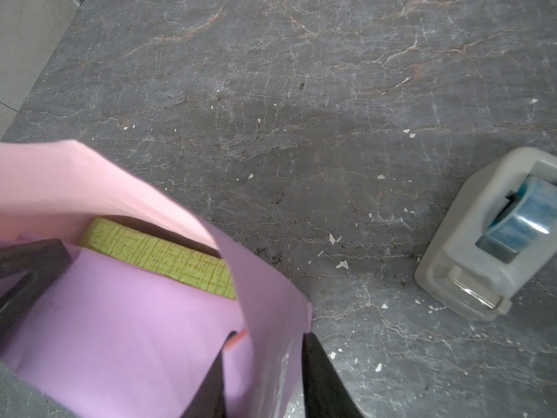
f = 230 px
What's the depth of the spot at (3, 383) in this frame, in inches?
about 10.5in
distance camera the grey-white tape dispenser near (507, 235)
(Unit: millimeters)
about 158mm
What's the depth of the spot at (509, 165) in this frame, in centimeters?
about 16.9cm
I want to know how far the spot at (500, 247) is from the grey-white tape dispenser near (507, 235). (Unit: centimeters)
about 1.1cm
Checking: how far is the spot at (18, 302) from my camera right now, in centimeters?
about 10.8cm
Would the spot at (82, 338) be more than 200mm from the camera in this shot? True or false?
false
